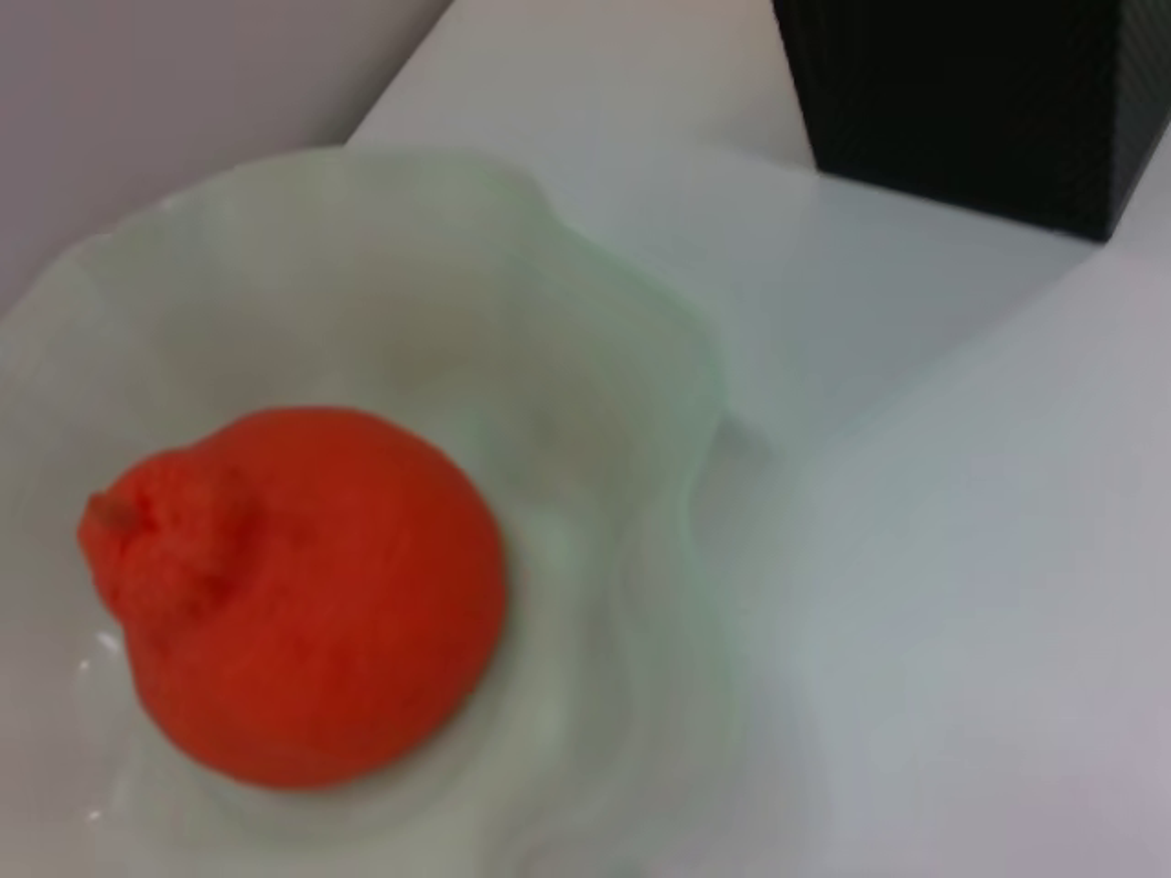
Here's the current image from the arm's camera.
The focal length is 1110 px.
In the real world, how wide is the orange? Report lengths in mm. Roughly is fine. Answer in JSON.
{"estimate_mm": 79}

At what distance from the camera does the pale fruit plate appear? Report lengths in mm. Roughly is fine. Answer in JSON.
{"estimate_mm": 240}

